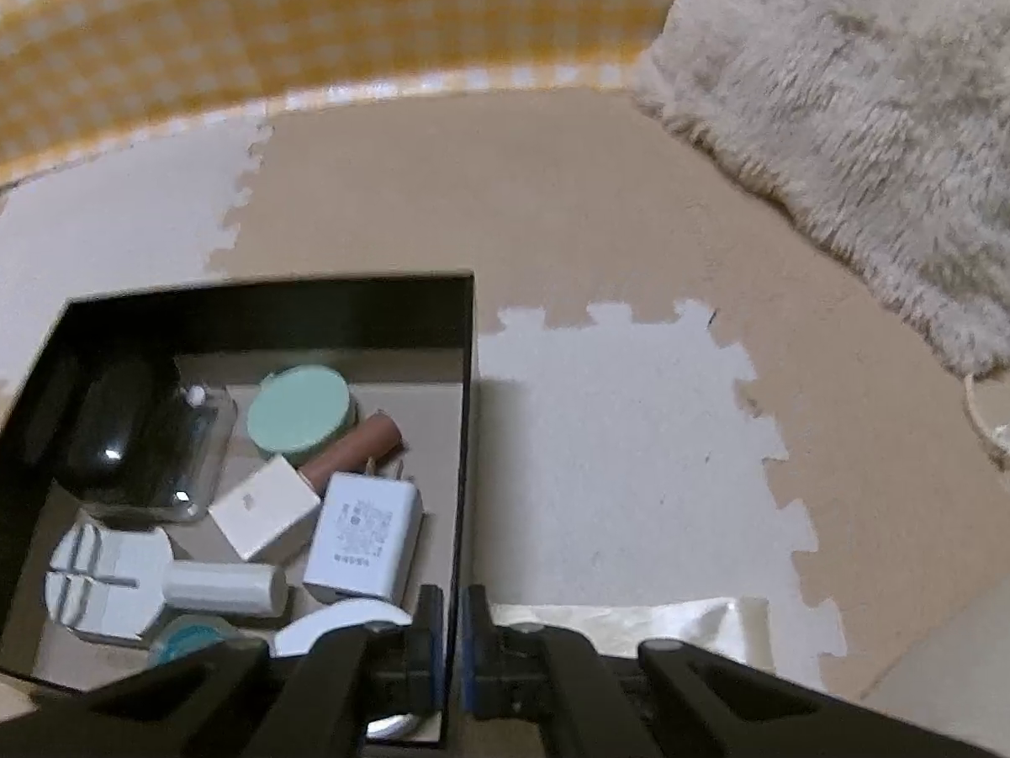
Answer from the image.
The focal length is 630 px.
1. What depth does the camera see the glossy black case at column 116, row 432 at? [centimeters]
I'd say 23.3 centimeters.
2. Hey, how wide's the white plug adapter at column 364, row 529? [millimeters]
That'd be about 38 millimeters.
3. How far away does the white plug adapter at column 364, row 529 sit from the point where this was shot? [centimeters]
Its depth is about 22.6 centimeters.
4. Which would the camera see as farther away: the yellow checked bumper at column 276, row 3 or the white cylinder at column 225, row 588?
The yellow checked bumper, by depth.
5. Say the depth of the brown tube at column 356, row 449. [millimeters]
Maybe 255 millimeters.
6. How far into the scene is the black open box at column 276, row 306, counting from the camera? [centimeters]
25.7 centimeters, roughly.
